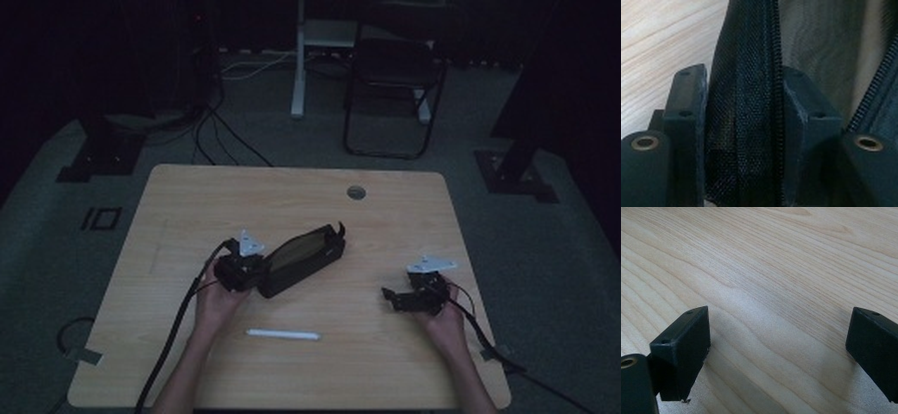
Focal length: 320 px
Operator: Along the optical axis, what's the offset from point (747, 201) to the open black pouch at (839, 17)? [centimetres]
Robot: The depth gap between point (747, 201) and the farther open black pouch at (839, 17) is 9.8 centimetres.
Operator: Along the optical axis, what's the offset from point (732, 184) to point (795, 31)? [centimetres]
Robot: The depth gap between point (732, 184) and the farther point (795, 31) is 9.1 centimetres.
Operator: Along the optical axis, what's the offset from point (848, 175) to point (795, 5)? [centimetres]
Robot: The depth gap between point (848, 175) and the farther point (795, 5) is 11.5 centimetres.
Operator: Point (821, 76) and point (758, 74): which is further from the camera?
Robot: Comparing how far point (821, 76) and point (758, 74) are from the camera, the farther is point (821, 76).
